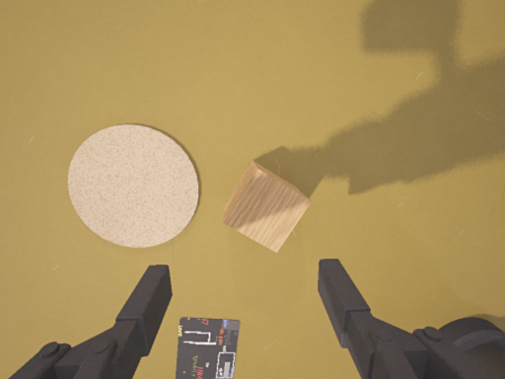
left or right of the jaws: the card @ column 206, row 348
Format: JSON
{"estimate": "left"}
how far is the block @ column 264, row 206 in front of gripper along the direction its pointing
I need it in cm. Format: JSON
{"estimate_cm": 5.2}
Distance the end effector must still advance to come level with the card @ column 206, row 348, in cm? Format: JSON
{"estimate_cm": 8.4}
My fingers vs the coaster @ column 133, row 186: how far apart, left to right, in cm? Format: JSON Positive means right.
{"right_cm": -8.4}
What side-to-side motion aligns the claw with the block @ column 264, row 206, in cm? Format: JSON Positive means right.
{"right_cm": 1.3}
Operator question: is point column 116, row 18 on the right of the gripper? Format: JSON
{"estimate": false}
